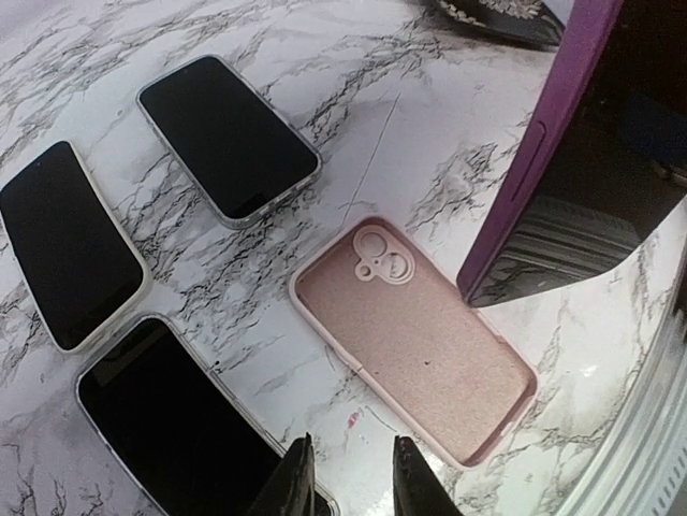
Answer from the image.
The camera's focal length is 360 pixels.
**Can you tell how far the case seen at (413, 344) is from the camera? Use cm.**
Approximately 20.0 cm.

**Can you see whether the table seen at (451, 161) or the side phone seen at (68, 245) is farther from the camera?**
That's the table.

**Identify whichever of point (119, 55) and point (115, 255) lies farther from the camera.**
Probably point (119, 55).

